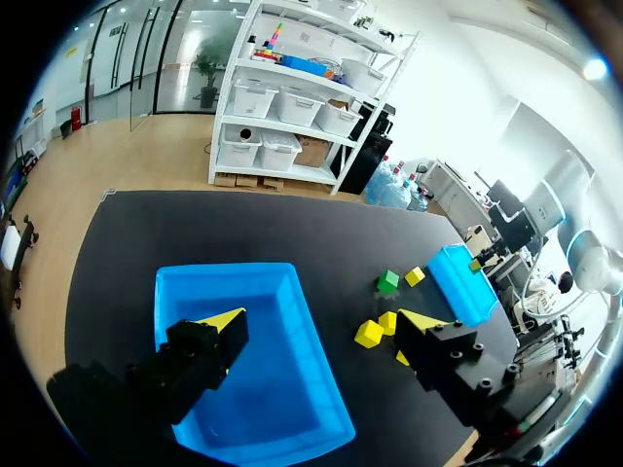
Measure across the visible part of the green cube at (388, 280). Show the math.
Actual span ≈ 4.5 cm
Endpoints: (381, 292), (394, 272)
Span in pixels = sqrt((394 - 381)^2 + (292 - 272)^2) = 24 px
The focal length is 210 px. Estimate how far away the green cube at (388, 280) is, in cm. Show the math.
Distance from the camera = focal length * actual span / span in pixels = 210 * 4.5 / 24 = 39.4 cm
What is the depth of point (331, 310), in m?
0.31
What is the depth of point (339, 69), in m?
1.17
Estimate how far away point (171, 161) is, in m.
1.37
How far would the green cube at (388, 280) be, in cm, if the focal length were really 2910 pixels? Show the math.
Distance from the camera = focal length * actual span / span in pixels = 2910 * 4.5 / 24 = 545.6 cm
